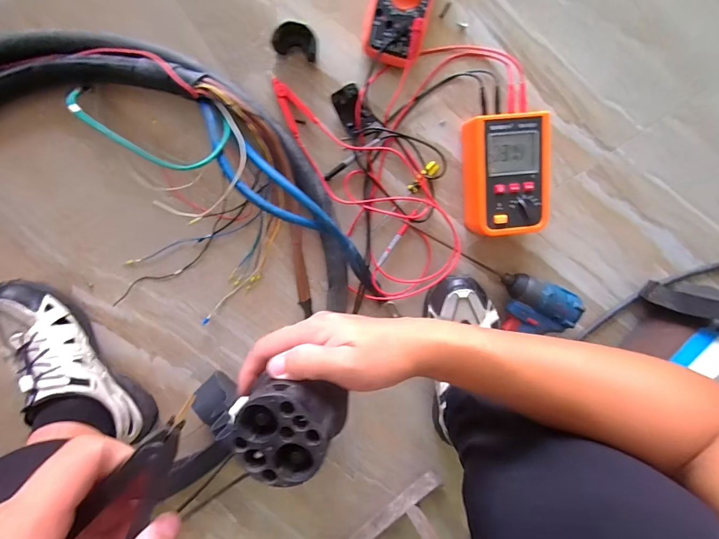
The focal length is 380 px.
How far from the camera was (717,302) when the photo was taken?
528 mm

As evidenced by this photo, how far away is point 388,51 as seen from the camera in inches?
19.55

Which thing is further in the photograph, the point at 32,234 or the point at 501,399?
the point at 32,234

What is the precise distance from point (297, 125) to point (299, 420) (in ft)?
1.367

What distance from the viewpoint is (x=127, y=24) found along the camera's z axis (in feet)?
1.645

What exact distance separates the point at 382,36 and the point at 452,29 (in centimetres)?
11.3

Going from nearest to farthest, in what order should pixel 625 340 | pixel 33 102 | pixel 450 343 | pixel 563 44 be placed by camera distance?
pixel 450 343, pixel 33 102, pixel 563 44, pixel 625 340

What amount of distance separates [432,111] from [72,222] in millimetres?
534

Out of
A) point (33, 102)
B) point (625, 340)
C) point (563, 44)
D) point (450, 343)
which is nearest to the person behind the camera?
point (450, 343)

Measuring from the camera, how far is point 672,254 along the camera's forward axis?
2.003 feet

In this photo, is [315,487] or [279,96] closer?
[279,96]

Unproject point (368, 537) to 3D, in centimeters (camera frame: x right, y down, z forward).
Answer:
(1.6, 45.2, 63.9)

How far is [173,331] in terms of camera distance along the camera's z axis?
57.0cm

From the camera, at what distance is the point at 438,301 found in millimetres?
553

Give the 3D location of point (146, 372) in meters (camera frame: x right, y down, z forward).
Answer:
(-0.323, 0.156, 0.574)

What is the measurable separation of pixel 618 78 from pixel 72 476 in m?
0.756

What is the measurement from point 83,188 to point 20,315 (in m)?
0.183

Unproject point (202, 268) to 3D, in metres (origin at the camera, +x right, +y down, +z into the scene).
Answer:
(-0.230, -0.001, 0.554)

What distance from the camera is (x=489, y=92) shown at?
0.516 meters

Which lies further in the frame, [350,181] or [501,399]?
[350,181]

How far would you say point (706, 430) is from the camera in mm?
242

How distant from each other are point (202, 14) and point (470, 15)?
14.36 inches

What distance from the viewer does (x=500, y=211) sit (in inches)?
20.50
